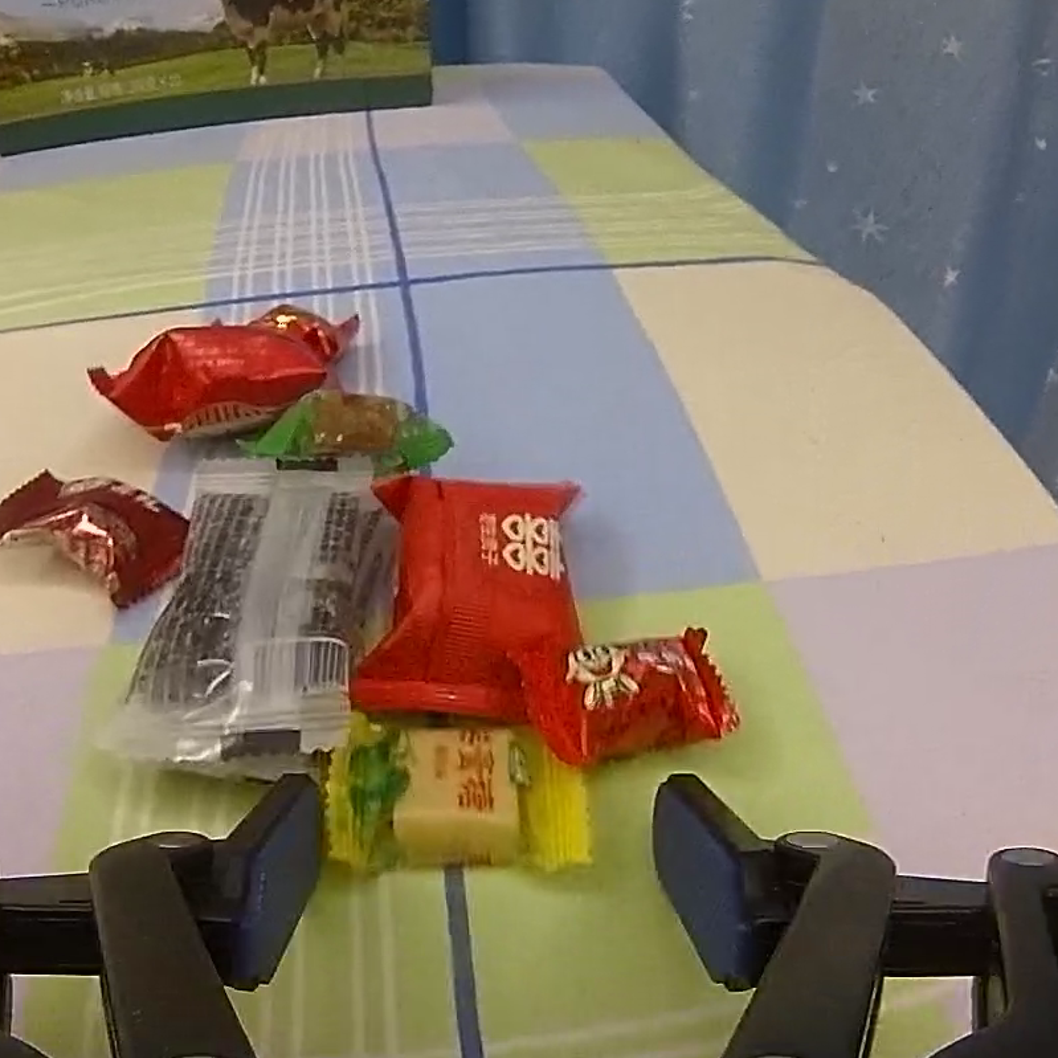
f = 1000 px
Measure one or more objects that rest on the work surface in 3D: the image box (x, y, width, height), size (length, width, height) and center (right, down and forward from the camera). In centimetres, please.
1. red snack packet: [519, 629, 220, 138], [3.7, 1.9, 2.0], [1.8, 3.5, 18.0] cm
2. red snack packet: [350, 474, 231, 249], [5.5, 4.1, 2.2], [-1.1, 1.7, 19.8] cm

